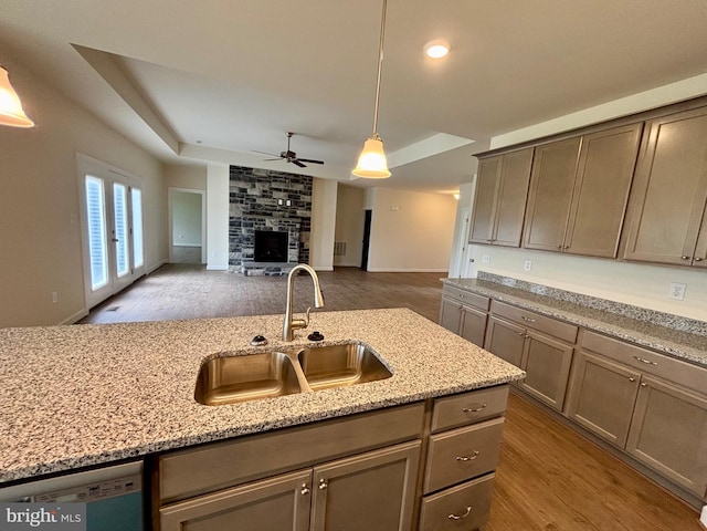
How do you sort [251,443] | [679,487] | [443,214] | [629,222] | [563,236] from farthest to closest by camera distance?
1. [443,214]
2. [563,236]
3. [629,222]
4. [679,487]
5. [251,443]

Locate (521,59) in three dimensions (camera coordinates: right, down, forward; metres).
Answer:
(1.18, -1.44, 2.09)

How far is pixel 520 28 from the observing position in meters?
1.79

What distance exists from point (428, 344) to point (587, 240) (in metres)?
1.99

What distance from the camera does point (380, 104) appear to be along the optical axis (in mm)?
3043

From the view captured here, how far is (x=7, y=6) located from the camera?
193 centimetres

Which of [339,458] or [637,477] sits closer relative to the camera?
[339,458]

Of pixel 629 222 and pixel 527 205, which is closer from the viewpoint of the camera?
pixel 629 222

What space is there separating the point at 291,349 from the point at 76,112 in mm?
4549

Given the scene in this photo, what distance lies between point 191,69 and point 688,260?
4000 millimetres

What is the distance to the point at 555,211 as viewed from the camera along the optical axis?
280 centimetres

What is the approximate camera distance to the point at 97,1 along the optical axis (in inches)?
71.7

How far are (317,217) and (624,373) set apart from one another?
7.69 m

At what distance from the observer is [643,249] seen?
2197 millimetres

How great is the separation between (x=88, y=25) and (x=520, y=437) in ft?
14.0

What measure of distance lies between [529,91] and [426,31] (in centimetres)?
121

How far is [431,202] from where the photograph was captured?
9.70 meters

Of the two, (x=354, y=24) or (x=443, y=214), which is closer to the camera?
(x=354, y=24)

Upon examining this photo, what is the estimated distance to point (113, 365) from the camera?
1134 mm

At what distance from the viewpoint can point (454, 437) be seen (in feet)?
4.07

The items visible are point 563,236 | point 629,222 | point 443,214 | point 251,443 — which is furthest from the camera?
point 443,214

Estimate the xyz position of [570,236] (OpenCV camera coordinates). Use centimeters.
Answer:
(193, -26, 266)

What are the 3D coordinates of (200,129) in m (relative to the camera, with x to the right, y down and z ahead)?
(-2.85, -2.52, 5.57)
